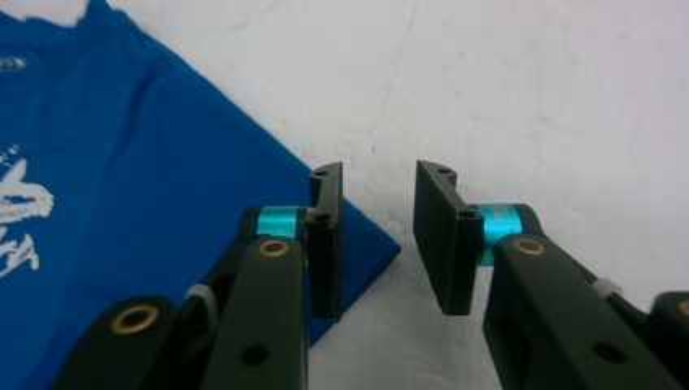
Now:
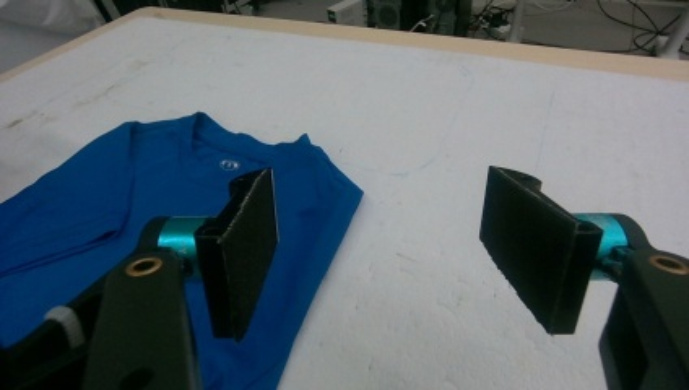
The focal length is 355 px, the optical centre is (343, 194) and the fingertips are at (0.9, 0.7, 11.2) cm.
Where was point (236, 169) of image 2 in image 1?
[19, 69]
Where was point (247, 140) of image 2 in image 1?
[39, 26]
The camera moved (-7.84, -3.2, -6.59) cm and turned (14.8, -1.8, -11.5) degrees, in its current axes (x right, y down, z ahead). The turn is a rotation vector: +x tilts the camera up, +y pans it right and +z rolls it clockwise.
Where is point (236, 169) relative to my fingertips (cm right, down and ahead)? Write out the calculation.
Same point in image 1: (19, 69)
Lens distortion: small
Without the rotation = (19, 69) rotated by (-14.8, 1.8, 11.5) degrees = (81, 113)
Shift in x = 81 - 236 = -155 px
Pixels from centre = 81 - 343 = -262 px
Depth = (focal length · move right - pixels from centre · move ahead) / shift = (355 · (-7.84) - (-262) · (-6.59)) / (-155) = (-2783.2 - 1726.58) / (-155) = -4509.78 / (-155) = 29.1 cm
Right of the camera = (x - centre x) · depth / focal length = (236 - 343) · 29.1 / 355 = -8.8 cm
Down from the camera = (y - centre y) · depth / focal length = (169 - 194) · 29.1 / 355 = -2.0 cm
From the fingertips = (right, down, depth) - fingertips = (-8.8, -2.0, 29.1) - (0.9, 0.7, 11.2) = (-9.7, -2.7, 17.9) cm
Would the fingertips close on that exact spot? no
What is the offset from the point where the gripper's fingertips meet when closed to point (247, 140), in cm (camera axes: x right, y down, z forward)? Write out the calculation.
Same point in image 1: (39, 26)
Lens distortion: small
Without the rotation = (39, 26) rotated by (-14.8, 1.8, 11.5) degrees = (112, 82)
Shift in x = 112 - 247 = -135 px
Pixels from centre = 112 - 343 = -231 px
Depth = (focal length · move right - pixels from centre · move ahead) / shift = (355 · (-7.84) - (-231) · (-6.59)) / (-135) = (-2783.2 - 1522.29) / (-135) = -4305.49 / (-135) = 31.9 cm
Right of the camera = (x - centre x) · depth / focal length = (247 - 343) · 31.9 / 355 = -8.6 cm
Down from the camera = (y - centre y) · depth / focal length = (140 - 194) · 31.9 / 355 = -4.9 cm
From the fingertips = (right, down, depth) - fingertips = (-8.6, -4.9, 31.9) - (0.9, 0.7, 11.2) = (-9.5, -5.6, 20.7) cm
Would the fingertips close on that exact spot? no
